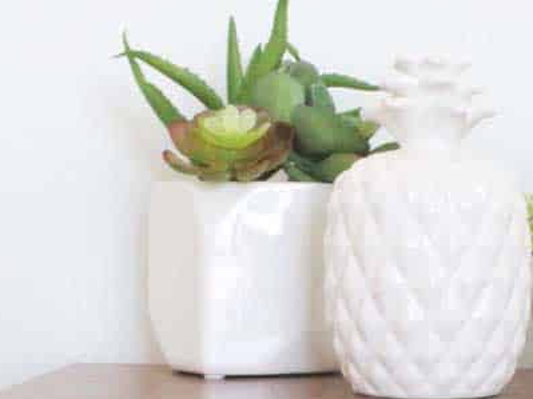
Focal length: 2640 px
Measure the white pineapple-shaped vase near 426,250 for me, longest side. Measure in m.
around 0.160 metres
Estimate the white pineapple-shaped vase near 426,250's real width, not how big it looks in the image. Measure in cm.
around 9.7 centimetres
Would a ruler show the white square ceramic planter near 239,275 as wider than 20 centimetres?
no
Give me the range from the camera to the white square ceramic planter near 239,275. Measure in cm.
around 134.2 centimetres
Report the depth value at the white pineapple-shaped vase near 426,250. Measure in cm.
around 124.6 centimetres
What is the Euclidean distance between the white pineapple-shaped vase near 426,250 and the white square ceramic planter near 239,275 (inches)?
around 5.3 inches
